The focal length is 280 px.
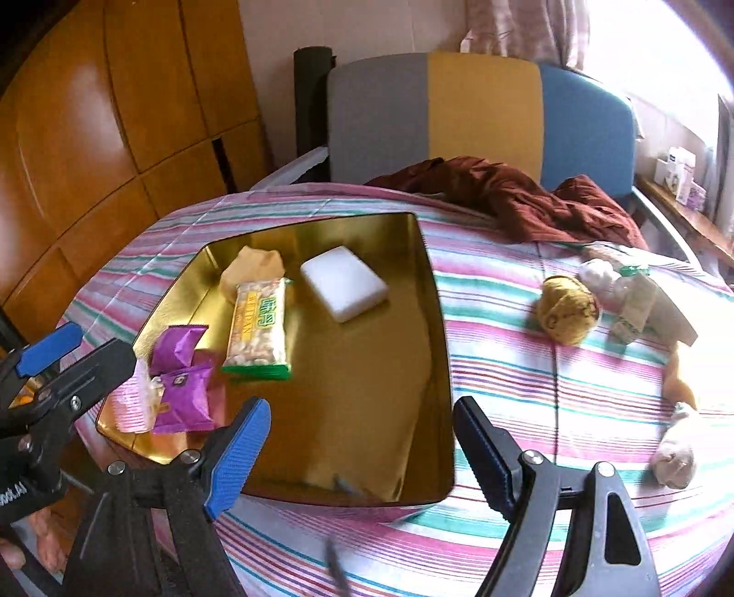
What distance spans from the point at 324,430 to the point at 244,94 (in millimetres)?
1497

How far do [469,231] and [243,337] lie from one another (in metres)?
0.310

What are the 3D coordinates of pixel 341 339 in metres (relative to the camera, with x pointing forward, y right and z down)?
(0.251, -0.017, 0.017)

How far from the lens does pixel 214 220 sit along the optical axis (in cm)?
53.0

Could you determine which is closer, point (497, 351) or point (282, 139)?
point (497, 351)

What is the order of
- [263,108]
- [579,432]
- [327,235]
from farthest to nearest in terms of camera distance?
[263,108], [327,235], [579,432]

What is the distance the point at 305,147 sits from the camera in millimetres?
1007

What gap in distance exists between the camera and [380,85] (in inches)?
27.96

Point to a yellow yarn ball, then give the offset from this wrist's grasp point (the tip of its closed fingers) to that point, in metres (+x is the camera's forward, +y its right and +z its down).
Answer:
(569,310), offset (0.055, 0.170, -0.045)

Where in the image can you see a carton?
(642, 303)

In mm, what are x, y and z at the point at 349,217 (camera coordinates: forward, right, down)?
(302, -13, -116)

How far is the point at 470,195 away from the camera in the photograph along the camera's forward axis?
363 mm

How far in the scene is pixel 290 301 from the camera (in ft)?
0.969

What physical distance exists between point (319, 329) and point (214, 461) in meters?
0.196

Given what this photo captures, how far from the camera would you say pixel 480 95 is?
1.996ft

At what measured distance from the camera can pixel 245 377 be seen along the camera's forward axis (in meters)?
0.235

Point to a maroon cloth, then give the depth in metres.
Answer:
(528,198), 0.309 metres

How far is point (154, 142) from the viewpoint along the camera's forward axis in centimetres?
66.2

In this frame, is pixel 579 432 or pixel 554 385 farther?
pixel 554 385

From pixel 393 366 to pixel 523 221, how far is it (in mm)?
252
